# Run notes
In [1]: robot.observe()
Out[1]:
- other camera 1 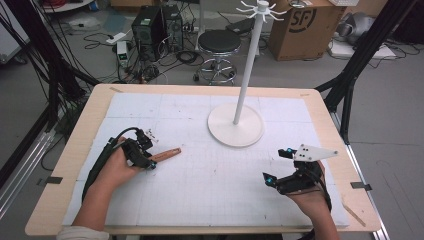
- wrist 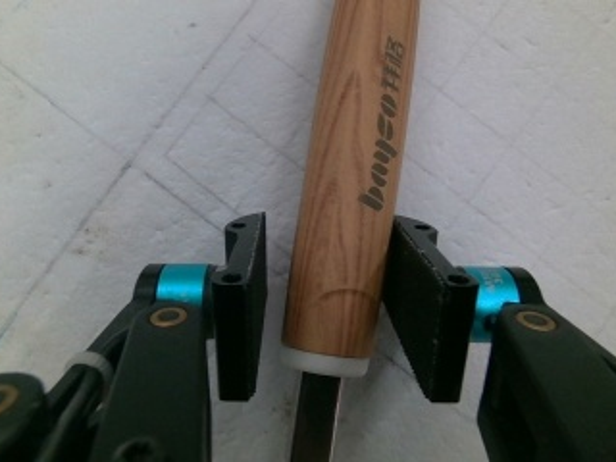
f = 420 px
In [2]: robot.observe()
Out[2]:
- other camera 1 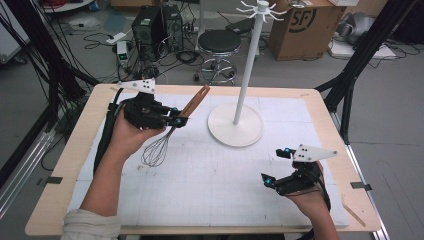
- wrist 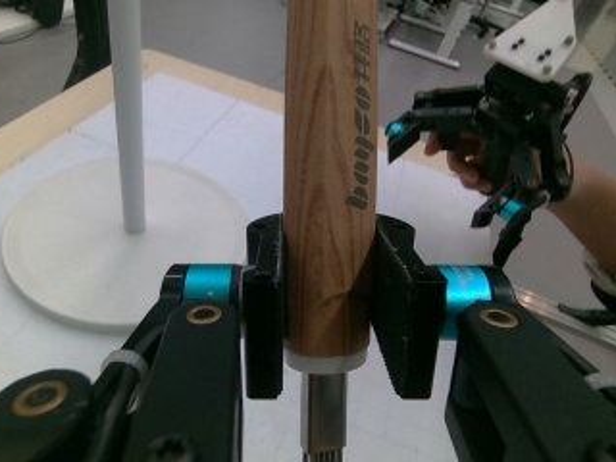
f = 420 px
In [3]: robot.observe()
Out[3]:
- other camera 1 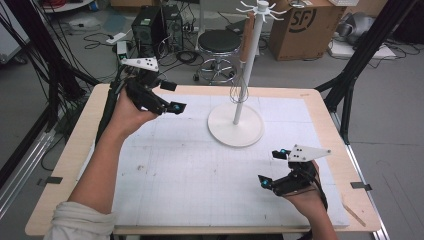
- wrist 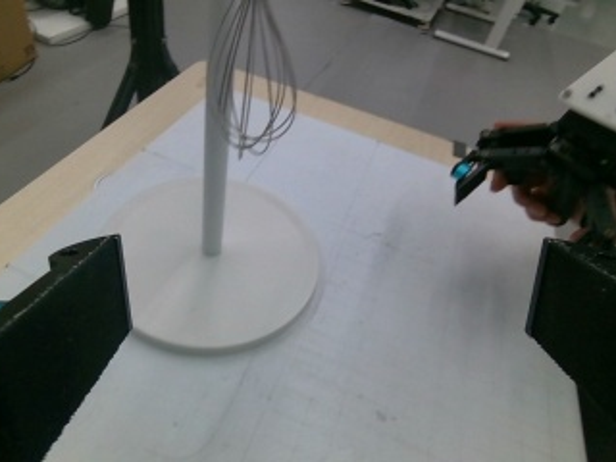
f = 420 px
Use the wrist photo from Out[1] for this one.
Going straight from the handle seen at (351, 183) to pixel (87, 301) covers seven centimetres.
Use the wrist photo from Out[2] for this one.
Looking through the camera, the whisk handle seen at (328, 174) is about nine centimetres away.
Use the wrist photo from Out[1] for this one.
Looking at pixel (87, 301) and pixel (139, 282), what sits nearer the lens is pixel (139, 282).
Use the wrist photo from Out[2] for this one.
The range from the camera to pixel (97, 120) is forty-nine centimetres.
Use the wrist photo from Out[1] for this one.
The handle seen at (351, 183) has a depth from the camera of nine centimetres.
